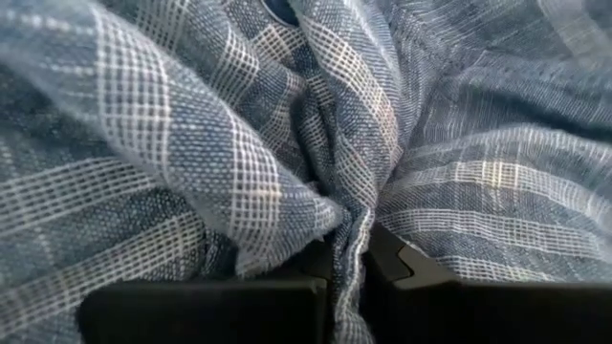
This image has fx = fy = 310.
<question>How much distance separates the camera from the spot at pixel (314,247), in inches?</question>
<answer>2.9 in, roughly.</answer>
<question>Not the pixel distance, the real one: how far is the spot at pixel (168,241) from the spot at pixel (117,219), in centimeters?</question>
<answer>Around 1.2 cm.</answer>
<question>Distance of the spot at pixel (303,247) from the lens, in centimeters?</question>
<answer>Its depth is about 7.2 cm.</answer>
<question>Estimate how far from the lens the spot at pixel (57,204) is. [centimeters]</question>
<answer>Approximately 6.4 cm.</answer>
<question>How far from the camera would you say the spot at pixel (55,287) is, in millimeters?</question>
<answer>Around 63 mm.</answer>
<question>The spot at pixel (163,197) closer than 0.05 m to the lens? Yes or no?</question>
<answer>No</answer>
